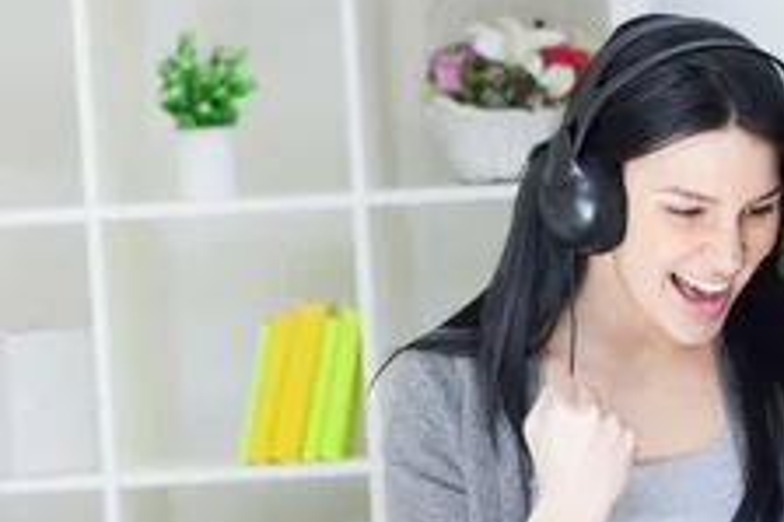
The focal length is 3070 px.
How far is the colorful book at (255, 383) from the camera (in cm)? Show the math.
Opposite edges: (266, 321), (246, 464)
True size ≈ 20.2 cm
Size in pixels = √((266 − 246)² + (464 − 321)²) = 144 px
Depth = focal length × true size / size in pixels = 3070 × 20.2 / 144 = 430.7 cm
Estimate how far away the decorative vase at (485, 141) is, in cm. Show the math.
Opposite edges: (427, 111), (557, 125)
True size ≈ 17.9 cm
Size in pixels = √((557 − 427)² + (125 − 111)²) = 131 px
Depth = focal length × true size / size in pixels = 3070 × 17.9 / 131 = 419.5 cm
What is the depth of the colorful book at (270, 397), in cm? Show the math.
Opposite edges: (280, 312), (255, 464)
True size ≈ 21.5 cm
Size in pixels = √((280 − 255)² + (464 − 312)²) = 154 px
Depth = focal length × true size / size in pixels = 3070 × 21.5 / 154 = 428.6 cm
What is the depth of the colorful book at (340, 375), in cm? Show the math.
Opposite edges: (356, 310), (335, 461)
True size ≈ 21.2 cm
Size in pixels = √((356 − 335)² + (461 − 310)²) = 152 px
Depth = focal length × true size / size in pixels = 3070 × 21.2 / 152 = 428.2 cm
